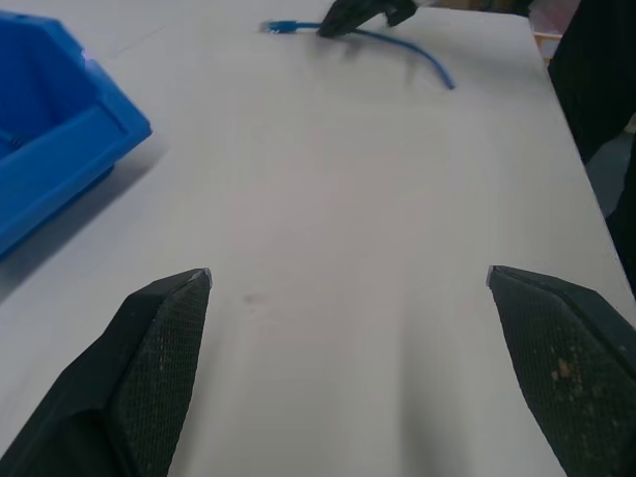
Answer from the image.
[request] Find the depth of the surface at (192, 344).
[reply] Approx. 87 millimetres
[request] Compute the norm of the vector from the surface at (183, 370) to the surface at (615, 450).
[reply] Approx. 75 millimetres
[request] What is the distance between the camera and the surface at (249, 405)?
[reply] Approx. 140 millimetres
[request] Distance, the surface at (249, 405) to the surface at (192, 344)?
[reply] Approx. 64 millimetres
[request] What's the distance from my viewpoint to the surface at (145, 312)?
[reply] Approx. 71 millimetres
